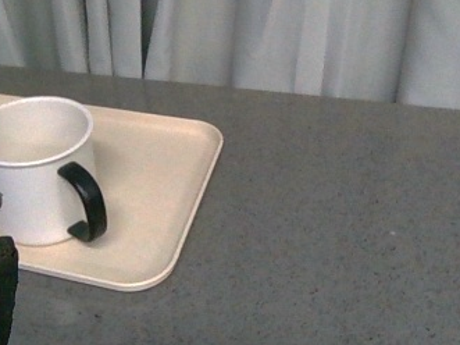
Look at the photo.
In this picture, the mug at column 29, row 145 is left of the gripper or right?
left
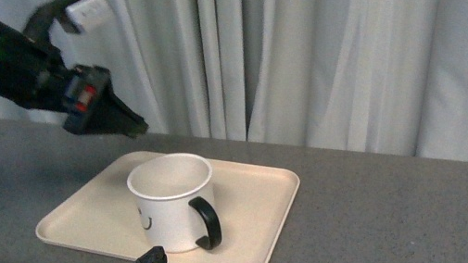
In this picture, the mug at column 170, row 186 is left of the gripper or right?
left
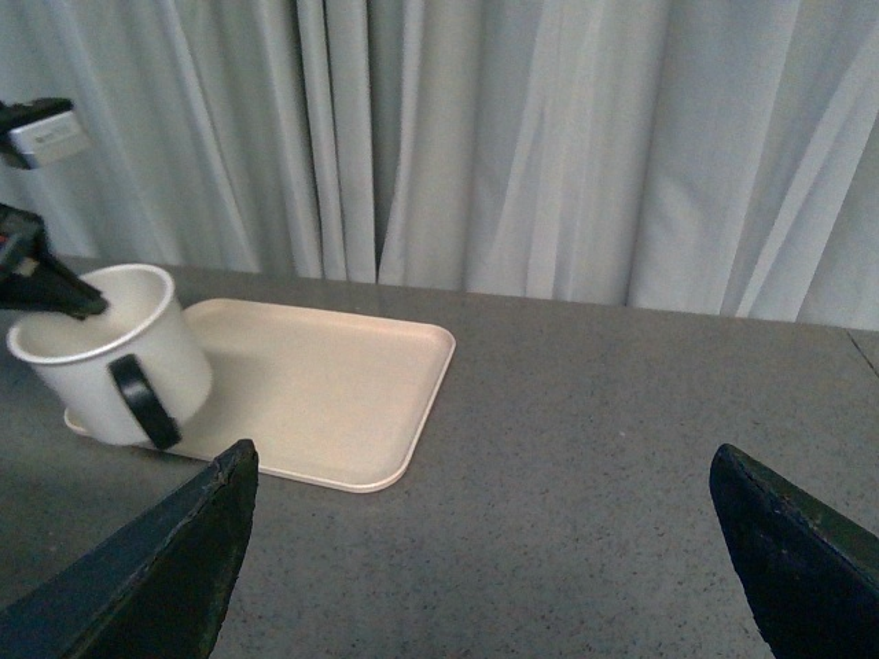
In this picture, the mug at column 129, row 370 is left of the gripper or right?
left
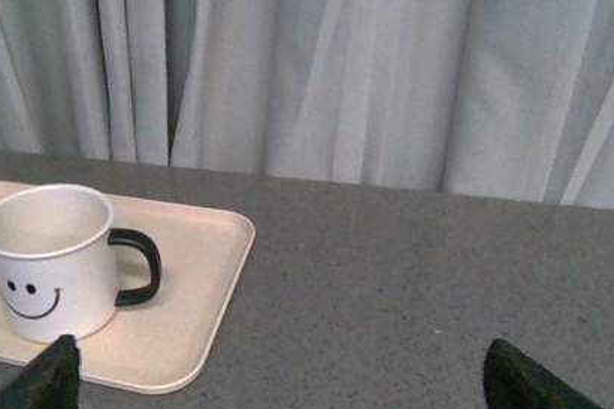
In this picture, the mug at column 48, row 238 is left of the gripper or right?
left
